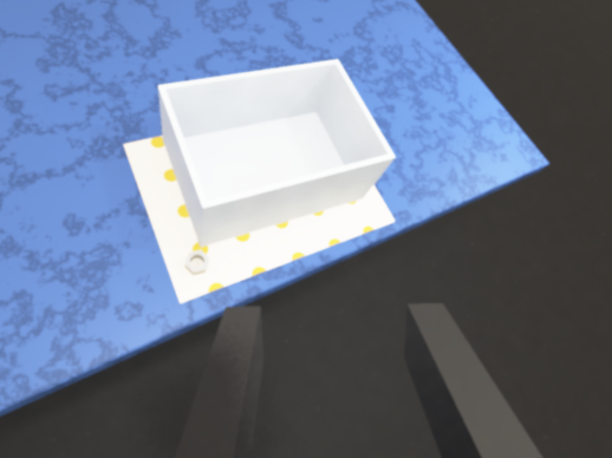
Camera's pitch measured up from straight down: 29°
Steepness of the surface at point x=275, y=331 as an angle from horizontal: 0°
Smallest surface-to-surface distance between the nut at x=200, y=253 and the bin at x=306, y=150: 0.8 centimeters
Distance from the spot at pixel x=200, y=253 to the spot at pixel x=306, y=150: 22.5 centimeters
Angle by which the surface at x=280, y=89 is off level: 90°
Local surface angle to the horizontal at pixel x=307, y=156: 0°
